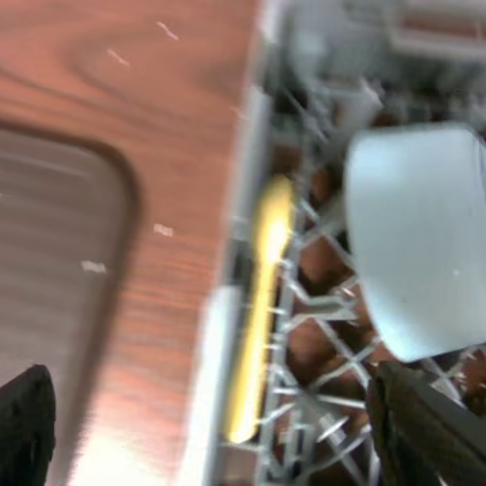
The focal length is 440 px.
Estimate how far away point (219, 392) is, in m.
0.19
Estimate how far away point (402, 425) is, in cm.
8.0
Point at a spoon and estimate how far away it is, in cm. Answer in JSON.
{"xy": [276, 211], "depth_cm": 26.4}
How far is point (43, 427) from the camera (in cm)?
8.9
